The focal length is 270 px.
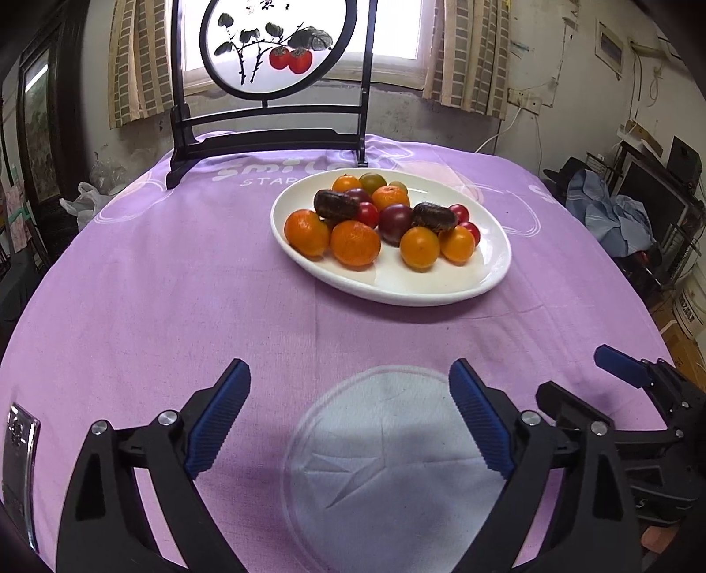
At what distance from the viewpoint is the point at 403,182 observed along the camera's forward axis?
0.36 m

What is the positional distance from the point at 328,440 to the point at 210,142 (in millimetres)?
519

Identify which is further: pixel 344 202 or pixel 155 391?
pixel 344 202

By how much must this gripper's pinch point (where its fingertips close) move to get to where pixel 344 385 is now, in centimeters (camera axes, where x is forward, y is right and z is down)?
(4.3, -0.2, 2.9)

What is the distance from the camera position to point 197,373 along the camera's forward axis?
167 millimetres

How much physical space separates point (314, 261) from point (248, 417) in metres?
0.14

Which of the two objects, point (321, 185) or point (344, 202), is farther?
point (321, 185)

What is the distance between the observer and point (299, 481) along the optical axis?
0.414 ft

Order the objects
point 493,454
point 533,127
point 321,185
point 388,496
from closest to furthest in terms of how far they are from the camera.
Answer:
point 493,454 < point 388,496 < point 321,185 < point 533,127

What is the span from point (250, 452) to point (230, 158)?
0.50 meters

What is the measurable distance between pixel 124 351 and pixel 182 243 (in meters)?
0.14

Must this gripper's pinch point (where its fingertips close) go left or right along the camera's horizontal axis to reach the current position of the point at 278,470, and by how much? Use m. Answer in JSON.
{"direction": "left", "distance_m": 0.041}

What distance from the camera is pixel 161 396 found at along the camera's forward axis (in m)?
0.15

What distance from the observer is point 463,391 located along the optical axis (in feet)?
0.32

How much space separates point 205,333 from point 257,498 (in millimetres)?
130

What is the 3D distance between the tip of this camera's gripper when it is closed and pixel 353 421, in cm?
5.5

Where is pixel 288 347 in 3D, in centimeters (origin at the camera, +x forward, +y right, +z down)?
(19.0, -4.4, 4.2)

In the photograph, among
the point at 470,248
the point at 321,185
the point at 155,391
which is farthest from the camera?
the point at 321,185

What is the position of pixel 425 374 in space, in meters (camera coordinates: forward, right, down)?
(0.182, 0.054, 0.060)

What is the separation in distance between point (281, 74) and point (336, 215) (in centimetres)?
31.7

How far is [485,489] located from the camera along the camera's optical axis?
12.1cm

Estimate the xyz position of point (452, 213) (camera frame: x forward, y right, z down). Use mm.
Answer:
(228, 95, -70)

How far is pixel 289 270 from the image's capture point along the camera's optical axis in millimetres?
246

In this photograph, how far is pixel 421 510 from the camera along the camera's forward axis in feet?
0.38

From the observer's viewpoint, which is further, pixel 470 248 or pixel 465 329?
pixel 470 248

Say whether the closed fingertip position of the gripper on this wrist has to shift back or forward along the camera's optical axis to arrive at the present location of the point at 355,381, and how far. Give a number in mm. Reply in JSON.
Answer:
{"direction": "forward", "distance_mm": 45}

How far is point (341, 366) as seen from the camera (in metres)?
0.18
